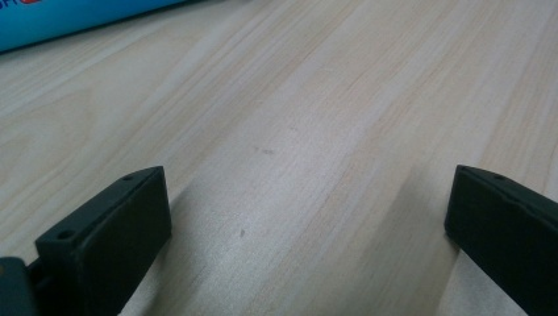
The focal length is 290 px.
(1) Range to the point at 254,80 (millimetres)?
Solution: 125
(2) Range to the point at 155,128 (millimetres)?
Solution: 114
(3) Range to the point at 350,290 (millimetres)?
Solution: 88
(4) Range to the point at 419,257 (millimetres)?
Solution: 93
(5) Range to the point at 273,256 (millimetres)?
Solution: 92
